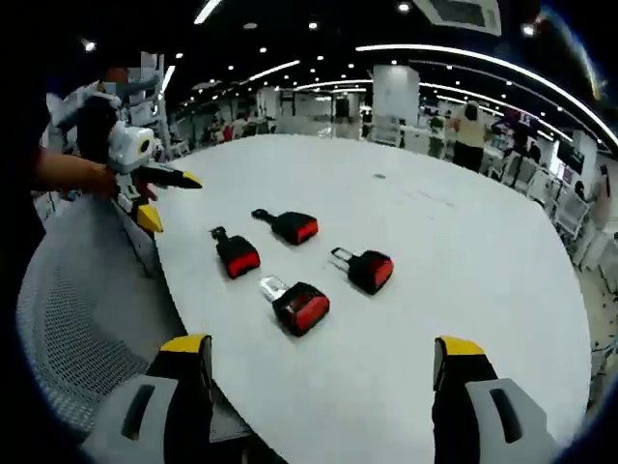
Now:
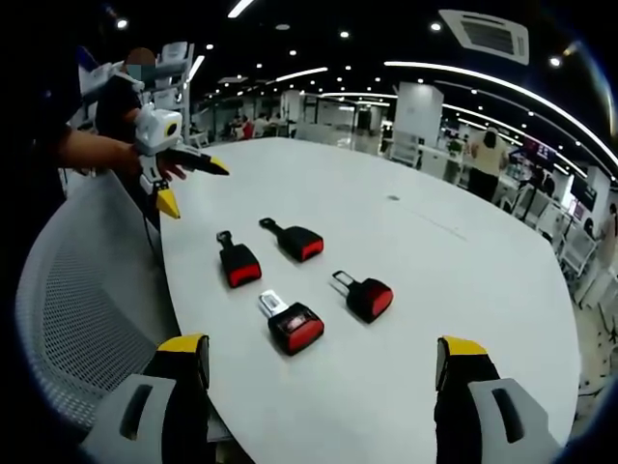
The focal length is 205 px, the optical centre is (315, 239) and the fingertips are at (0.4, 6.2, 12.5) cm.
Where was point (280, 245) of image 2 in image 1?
[275, 231]
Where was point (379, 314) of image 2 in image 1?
[381, 285]
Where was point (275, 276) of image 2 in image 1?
[274, 262]
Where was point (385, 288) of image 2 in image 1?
[385, 258]
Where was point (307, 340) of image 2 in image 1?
[314, 318]
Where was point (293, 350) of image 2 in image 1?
[301, 330]
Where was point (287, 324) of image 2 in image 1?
[293, 304]
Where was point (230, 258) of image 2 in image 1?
[227, 251]
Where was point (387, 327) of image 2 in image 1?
[391, 296]
